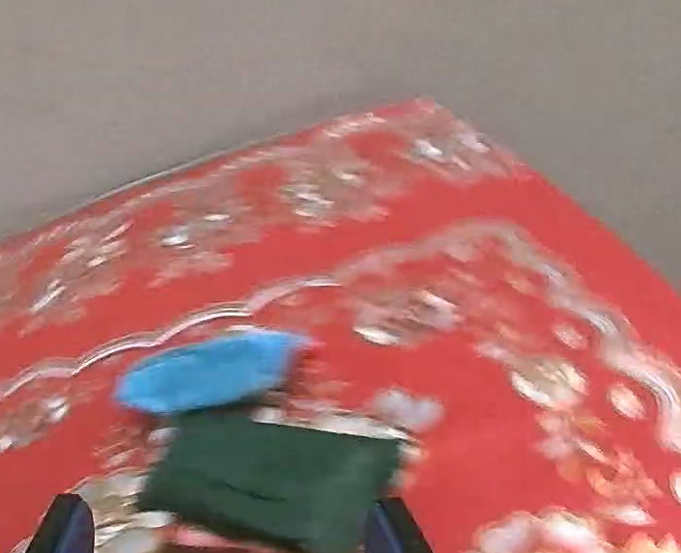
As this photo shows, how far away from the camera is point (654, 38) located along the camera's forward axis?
25.57 inches

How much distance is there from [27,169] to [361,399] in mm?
535

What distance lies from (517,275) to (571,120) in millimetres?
488

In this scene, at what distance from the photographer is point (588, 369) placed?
214 mm

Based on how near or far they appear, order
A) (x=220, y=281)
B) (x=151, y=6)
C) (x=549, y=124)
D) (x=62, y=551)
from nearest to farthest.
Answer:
1. (x=62, y=551)
2. (x=220, y=281)
3. (x=151, y=6)
4. (x=549, y=124)

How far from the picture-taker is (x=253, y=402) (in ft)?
0.803

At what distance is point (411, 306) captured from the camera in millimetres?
281

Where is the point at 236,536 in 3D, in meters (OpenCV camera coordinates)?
(-0.033, 0.086, 0.182)

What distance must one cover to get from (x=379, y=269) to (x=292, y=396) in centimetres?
10.0

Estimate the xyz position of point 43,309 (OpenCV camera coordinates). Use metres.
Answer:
(-0.212, 0.020, 0.392)

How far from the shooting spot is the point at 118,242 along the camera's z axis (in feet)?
1.524

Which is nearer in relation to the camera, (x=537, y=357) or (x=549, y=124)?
(x=537, y=357)

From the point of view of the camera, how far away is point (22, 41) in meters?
0.535

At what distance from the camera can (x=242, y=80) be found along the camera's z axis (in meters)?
0.603

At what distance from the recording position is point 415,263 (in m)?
0.315

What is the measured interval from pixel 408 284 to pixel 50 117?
0.474 metres

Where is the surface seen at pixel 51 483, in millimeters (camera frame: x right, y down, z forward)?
(-125, 89, 227)

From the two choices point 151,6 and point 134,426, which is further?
point 151,6

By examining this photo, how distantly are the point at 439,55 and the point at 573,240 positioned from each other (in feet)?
1.305

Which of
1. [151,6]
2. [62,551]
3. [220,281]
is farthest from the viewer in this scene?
[151,6]

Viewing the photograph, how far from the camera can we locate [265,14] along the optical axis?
0.578 metres

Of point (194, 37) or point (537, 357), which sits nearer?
point (537, 357)

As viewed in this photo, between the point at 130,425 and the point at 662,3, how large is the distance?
30.47 inches
